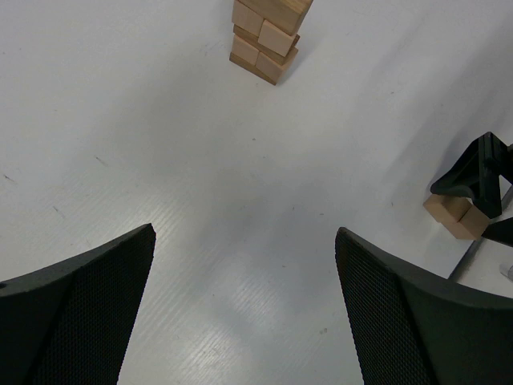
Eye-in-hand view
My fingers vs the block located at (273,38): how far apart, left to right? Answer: The left-right offset of the block located at (273,38) with respect to the end effector is 2.0 cm to the right.
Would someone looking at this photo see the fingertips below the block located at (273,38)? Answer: Yes.
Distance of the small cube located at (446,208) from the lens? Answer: The depth of the small cube located at (446,208) is 34.9 cm.
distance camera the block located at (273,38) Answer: The block located at (273,38) has a depth from the camera of 27.9 cm.
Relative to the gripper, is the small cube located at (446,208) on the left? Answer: no
